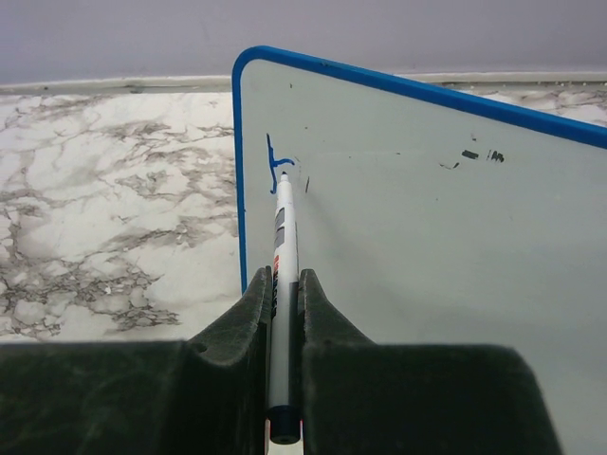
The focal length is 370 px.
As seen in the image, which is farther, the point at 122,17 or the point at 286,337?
the point at 122,17

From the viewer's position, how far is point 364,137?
177 mm

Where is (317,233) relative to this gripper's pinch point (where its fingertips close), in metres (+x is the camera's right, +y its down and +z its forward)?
(0.012, -0.018, 0.077)

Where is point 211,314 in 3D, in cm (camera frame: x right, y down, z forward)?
(-8.7, 7.7, 34.2)

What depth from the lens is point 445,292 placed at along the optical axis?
0.635 ft

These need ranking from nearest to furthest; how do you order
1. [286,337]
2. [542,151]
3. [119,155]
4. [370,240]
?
[286,337] → [542,151] → [370,240] → [119,155]

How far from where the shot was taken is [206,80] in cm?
54.7

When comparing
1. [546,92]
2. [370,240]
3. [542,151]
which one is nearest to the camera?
[542,151]

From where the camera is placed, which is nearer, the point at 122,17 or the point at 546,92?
the point at 546,92

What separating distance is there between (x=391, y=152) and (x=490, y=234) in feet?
0.190

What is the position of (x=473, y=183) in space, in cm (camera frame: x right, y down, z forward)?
(7.1, -2.0, 15.8)

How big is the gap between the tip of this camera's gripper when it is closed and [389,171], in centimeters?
7.2

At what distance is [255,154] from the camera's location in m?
0.223

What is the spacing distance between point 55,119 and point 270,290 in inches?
23.10

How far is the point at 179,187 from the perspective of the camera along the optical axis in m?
0.435

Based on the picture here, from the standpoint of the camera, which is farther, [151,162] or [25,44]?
[25,44]

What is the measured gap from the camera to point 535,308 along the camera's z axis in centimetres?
16.9

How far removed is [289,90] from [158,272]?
26.0cm

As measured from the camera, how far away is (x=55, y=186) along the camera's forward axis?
467 millimetres

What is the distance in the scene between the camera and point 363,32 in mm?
463

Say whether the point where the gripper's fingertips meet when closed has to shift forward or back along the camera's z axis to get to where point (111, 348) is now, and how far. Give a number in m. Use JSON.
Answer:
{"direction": "back", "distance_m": 0.114}

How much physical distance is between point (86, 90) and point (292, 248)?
596 mm

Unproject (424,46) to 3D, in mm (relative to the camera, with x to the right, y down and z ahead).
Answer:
(149, -232, 465)

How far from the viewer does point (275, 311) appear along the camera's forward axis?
0.119m

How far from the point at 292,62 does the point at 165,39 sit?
43.2 centimetres

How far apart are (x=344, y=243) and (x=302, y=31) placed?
0.370 m

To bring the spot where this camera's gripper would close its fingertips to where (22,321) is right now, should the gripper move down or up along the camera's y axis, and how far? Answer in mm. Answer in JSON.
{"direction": "down", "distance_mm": 72}
